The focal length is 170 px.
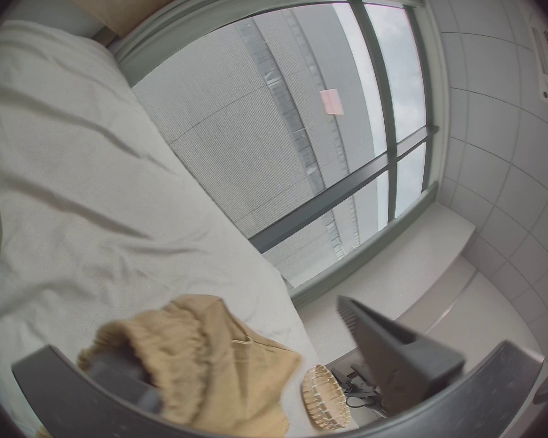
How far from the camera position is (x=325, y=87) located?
3.049ft

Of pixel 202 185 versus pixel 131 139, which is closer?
pixel 131 139

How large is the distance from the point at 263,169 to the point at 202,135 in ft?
1.479

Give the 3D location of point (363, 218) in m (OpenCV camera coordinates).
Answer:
(0.997, -0.001, 1.714)

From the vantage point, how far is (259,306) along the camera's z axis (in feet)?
2.026

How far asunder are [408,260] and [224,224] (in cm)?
218.4

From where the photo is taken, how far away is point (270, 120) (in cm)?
95.0

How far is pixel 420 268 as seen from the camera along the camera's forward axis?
1.572 metres

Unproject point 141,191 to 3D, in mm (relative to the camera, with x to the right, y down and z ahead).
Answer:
(-330, -66, 342)

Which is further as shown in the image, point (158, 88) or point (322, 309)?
point (322, 309)

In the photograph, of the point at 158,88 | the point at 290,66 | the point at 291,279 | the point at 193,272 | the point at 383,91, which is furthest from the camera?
the point at 291,279

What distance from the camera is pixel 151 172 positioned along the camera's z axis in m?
0.428

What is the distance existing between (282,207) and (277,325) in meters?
0.891

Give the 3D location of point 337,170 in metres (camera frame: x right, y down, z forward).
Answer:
(0.548, -0.418, 1.343)

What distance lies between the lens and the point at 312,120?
1037mm

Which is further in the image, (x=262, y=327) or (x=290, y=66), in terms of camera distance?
(x=290, y=66)

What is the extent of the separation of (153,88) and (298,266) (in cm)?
185.6

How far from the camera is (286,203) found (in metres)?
1.333

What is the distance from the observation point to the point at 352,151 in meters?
1.296

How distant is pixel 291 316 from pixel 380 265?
4.949ft

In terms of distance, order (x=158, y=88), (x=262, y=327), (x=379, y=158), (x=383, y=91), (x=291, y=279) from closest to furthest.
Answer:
(x=262, y=327)
(x=158, y=88)
(x=383, y=91)
(x=379, y=158)
(x=291, y=279)

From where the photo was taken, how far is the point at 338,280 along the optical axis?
187.6 cm

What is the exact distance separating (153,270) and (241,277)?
427 mm
